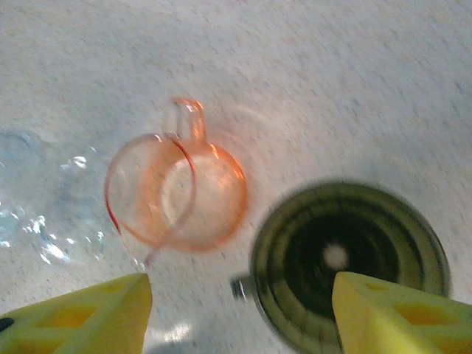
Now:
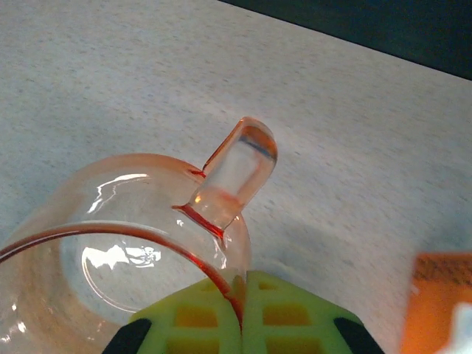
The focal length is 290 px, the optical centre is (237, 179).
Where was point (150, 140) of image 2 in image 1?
[199, 41]
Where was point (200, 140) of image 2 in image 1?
[258, 32]
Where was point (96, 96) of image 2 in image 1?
[139, 0]
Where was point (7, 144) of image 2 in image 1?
[59, 67]
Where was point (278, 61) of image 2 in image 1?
out of view
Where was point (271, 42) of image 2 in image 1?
out of view
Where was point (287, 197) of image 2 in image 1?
[378, 92]
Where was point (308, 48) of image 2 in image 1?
out of view
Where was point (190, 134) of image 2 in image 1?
[246, 26]
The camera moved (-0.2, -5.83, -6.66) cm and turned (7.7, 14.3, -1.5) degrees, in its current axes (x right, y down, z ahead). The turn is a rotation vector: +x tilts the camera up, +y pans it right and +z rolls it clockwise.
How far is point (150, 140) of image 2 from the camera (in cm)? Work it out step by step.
Match in image 1: (199, 41)
Lens distortion: small
Without the rotation = (199, 41) rotated by (-7.7, -14.3, 1.5) degrees = (129, 77)
Disparity in y = 77 - 140 = -63 px
Pixels from centre = 77 - 179 = -102 px
Depth = (focal length · move down - pixels from centre · move ahead) / disparity = (290 · (-5.83) - (-102) · (-6.66)) / (-63) = (-1690.7 - 679.32) / (-63) = -2370.02 / (-63) = 37.6 cm
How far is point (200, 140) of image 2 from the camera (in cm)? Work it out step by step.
Match in image 1: (258, 32)
Lens distortion: small
Without the rotation = (258, 32) rotated by (-7.7, -14.3, 1.5) degrees = (189, 77)
Disparity in y = 77 - 140 = -63 px
Pixels from centre = 77 - 179 = -102 px
Depth = (focal length · move down - pixels from centre · move ahead) / disparity = (290 · (-5.83) - (-102) · (-6.66)) / (-63) = (-1690.7 - 679.32) / (-63) = -2370.02 / (-63) = 37.6 cm
